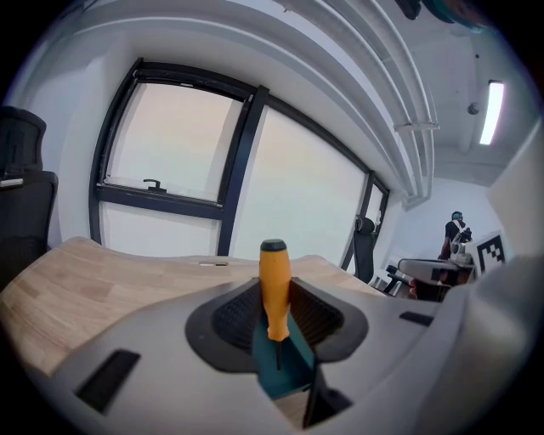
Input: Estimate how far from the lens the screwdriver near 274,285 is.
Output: Looking through the camera, the screwdriver near 274,285 is about 3.7 in away.
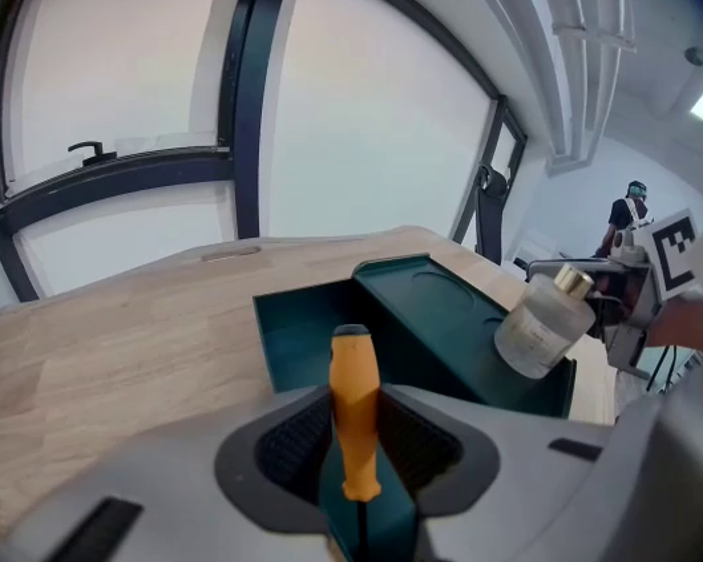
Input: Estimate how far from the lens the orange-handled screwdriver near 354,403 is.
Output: Looking through the camera, the orange-handled screwdriver near 354,403 is about 3.9 in away.
